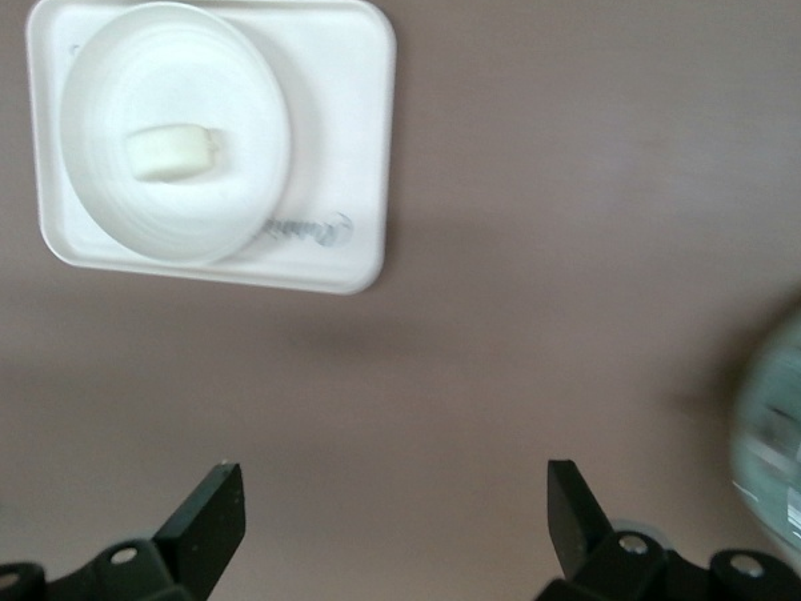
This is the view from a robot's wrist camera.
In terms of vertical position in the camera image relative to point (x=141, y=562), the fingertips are further up.
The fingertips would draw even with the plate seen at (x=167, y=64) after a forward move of 11 inches.
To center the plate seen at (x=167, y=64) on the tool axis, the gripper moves 8 inches left and 8 inches up.
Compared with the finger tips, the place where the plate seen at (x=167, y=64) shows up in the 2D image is higher.
